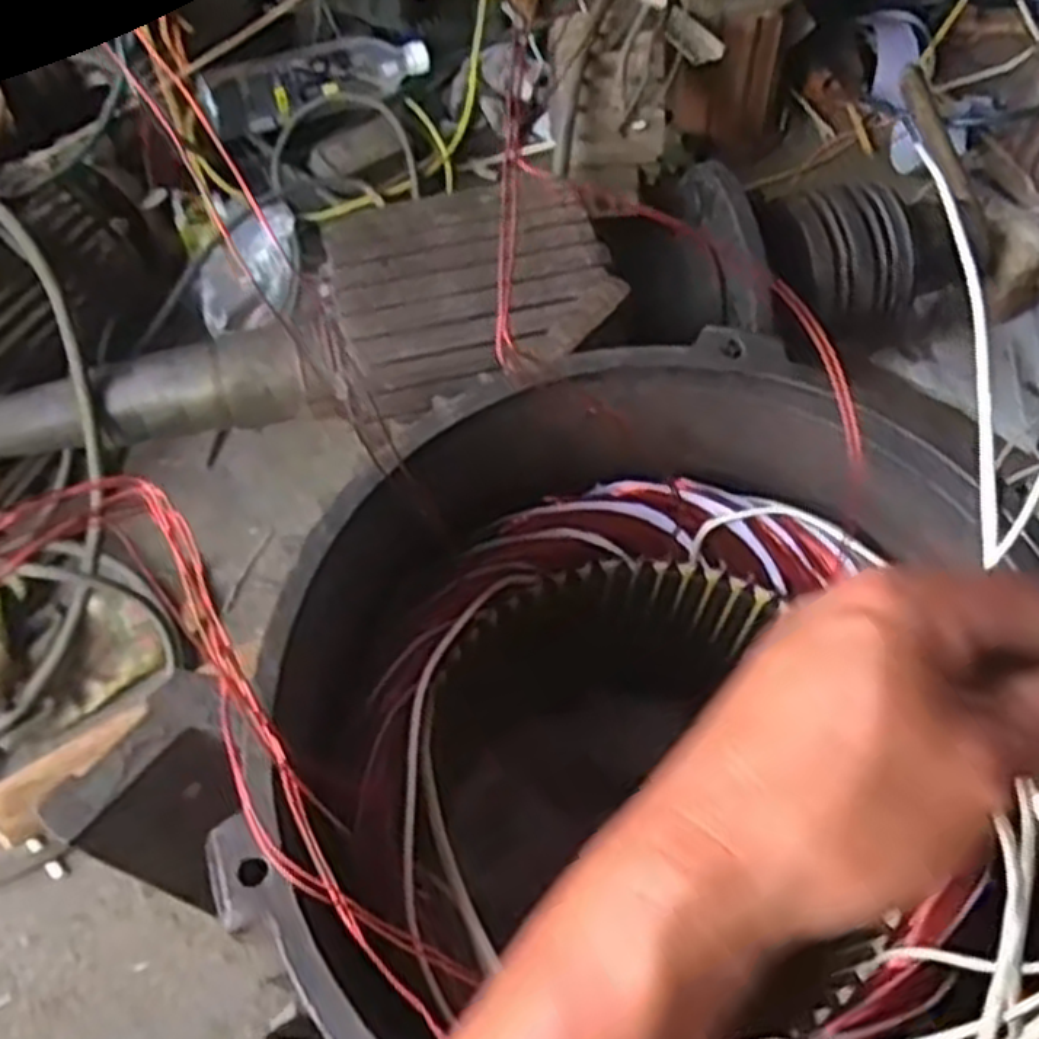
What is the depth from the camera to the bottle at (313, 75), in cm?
109.3
